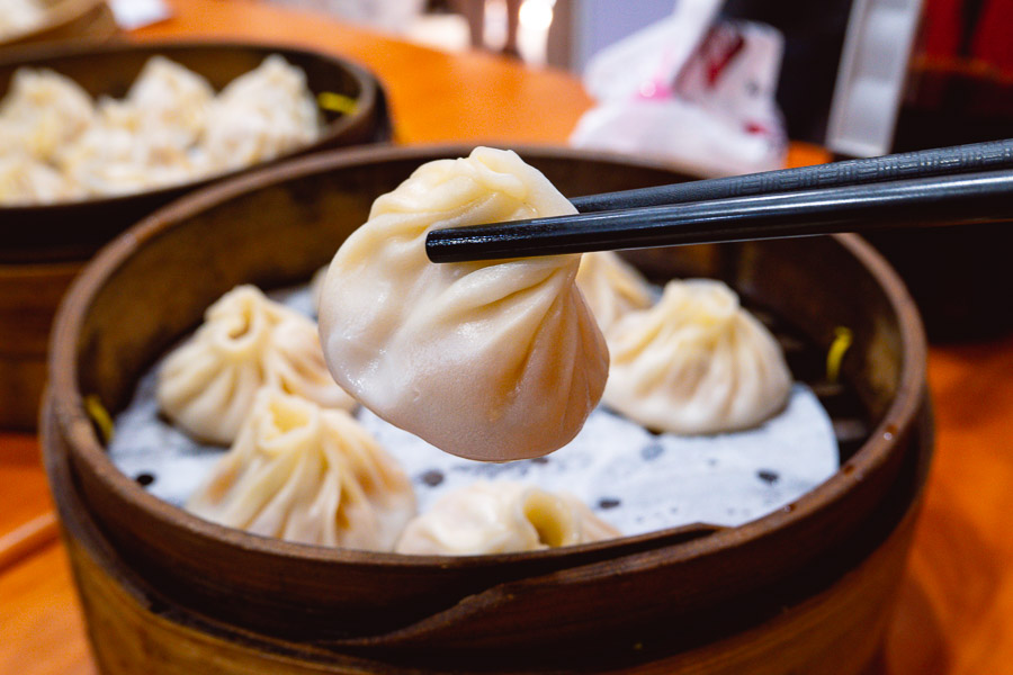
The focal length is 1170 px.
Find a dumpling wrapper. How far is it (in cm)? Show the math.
Pixel: (464, 318)
Edge pixels: (396, 190), (536, 456)
Apparent span = sqrt((536 - 396)^2 + (456 - 190)^2) = 301 px
Physical span: about 5.4 cm
Distance from the camera = focal length * physical span / apparent span = 1170 * 5.4 / 301 = 21.0 cm
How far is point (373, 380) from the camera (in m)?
0.214
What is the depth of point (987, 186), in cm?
16.1
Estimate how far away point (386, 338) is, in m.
0.215
